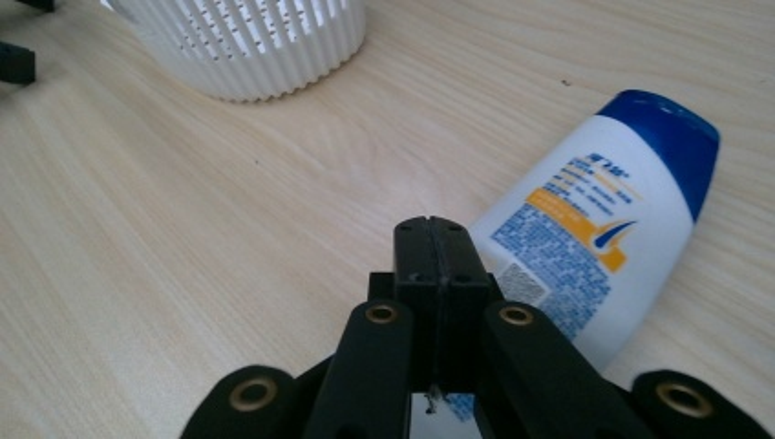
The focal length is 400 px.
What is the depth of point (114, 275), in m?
0.180
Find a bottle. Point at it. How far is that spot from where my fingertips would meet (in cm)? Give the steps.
Where the fingertips would meet: pixel (418, 242), depth ≈ 11.2 cm
Bottle: pixel (604, 224), depth ≈ 12.4 cm
Forward = object depth − fingertip depth = 12.4 − 11.2 = 1.2 cm
Right of the fingertips ≈ 5.9 cm
Down from the fingertips ≈ -0.5 cm
Distance = √(forward² + right² + down²) = √(1.2² + 5.9² + (-0.5)²) = 6.0 cm
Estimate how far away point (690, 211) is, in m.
0.128
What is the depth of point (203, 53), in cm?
19.0
